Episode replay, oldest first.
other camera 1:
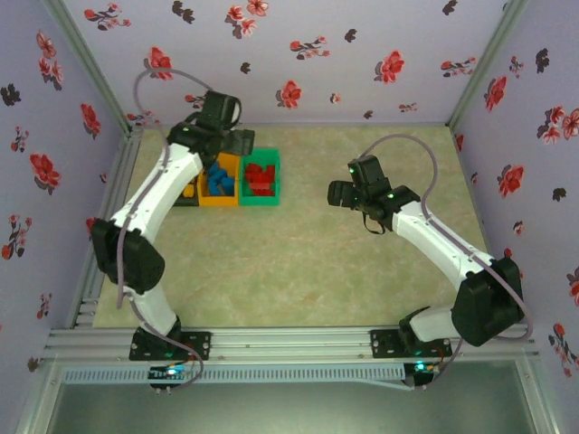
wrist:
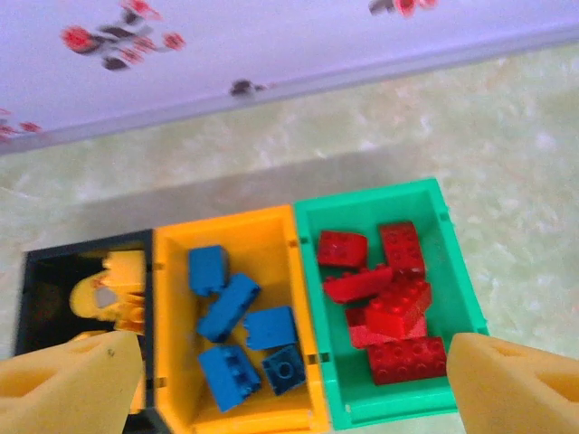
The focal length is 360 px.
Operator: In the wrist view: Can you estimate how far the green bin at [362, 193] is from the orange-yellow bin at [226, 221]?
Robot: Roughly 116 millimeters.
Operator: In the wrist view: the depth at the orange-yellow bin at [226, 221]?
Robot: The orange-yellow bin at [226, 221] sits about 301 millimeters away.
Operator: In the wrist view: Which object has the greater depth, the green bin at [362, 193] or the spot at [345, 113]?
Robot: Farther: the spot at [345, 113]
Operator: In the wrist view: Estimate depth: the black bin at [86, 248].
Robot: I'd estimate 307 millimeters.
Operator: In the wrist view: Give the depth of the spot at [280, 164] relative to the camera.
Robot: Around 400 millimeters.
